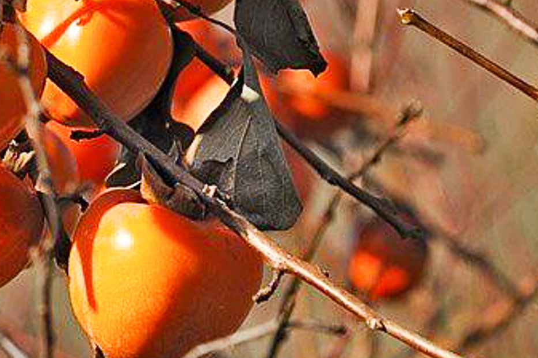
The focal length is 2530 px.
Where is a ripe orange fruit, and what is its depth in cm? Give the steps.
Position in the image: (157, 280)
Opposite edges: (71, 258), (252, 305)
Size in the image = √((252 − 71)² + (305 − 258)²) = 187 px
Real size ≈ 6.3 cm
Distance from the camera = focal length × real size ÷ size in the image = 2530 × 6.3 ÷ 187 = 85.2 cm
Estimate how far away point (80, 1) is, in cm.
90.1
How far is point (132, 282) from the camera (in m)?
0.845
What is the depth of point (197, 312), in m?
0.851
